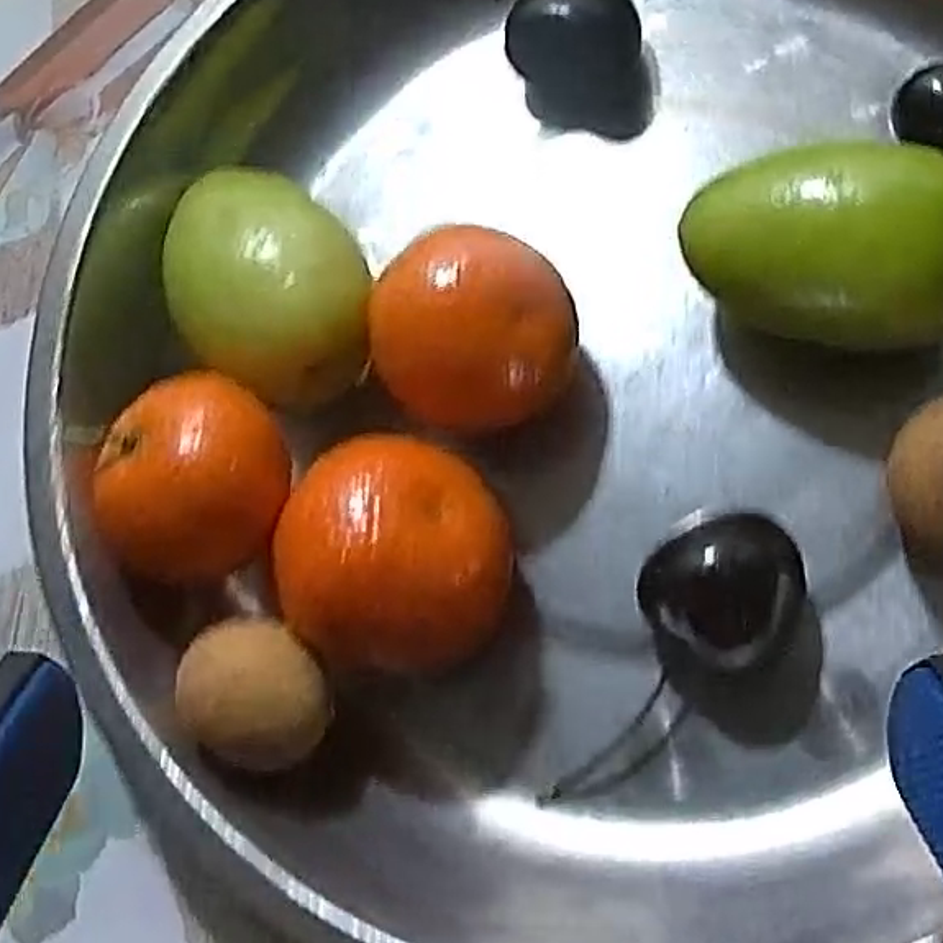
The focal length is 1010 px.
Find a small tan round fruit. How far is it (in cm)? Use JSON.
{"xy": [255, 694], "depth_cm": 15.2}
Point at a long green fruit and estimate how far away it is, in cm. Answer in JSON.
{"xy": [845, 243], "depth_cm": 15.3}
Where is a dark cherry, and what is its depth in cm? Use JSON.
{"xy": [722, 587], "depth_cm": 15.4}
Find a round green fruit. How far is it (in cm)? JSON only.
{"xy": [266, 284], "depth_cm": 17.5}
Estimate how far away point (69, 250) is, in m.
0.190
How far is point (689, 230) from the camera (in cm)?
16.9
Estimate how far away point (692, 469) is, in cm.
17.9
